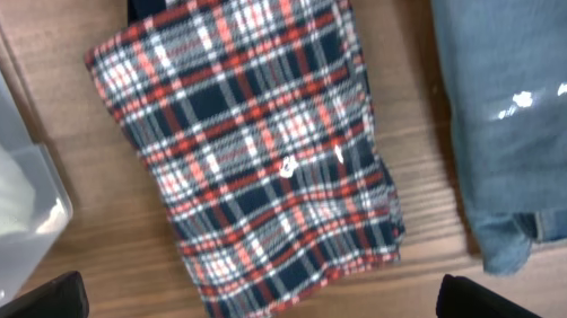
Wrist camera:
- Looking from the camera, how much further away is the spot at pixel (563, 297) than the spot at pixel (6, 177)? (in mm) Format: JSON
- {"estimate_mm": 93}
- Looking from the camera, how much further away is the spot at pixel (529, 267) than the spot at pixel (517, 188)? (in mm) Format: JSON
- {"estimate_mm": 71}
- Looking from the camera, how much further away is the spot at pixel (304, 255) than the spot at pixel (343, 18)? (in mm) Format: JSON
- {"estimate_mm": 39}
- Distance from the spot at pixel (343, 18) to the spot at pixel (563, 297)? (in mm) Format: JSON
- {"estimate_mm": 334}
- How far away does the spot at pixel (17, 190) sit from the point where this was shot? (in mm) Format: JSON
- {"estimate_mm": 263}
